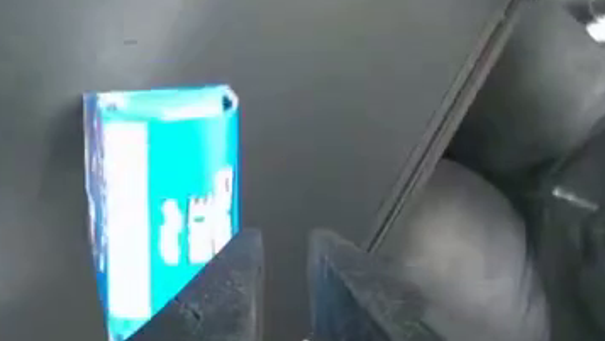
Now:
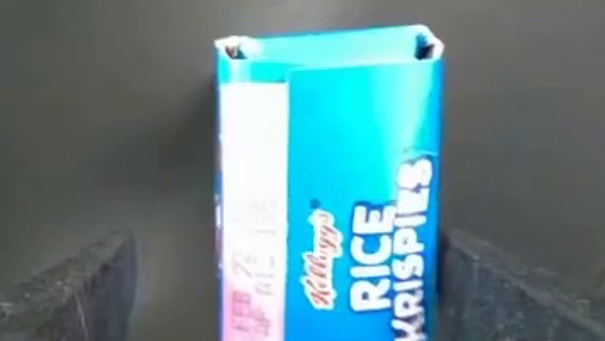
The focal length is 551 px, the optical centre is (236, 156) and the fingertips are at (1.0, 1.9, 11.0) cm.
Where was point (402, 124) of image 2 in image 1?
[216, 151]
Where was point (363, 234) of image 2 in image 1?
[195, 216]
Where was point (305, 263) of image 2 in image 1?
[158, 241]
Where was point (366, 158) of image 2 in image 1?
[195, 171]
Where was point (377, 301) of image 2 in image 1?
[205, 255]
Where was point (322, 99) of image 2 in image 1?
[168, 138]
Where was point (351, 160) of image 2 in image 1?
[186, 172]
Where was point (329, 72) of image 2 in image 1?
[171, 123]
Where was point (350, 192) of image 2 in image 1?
[187, 191]
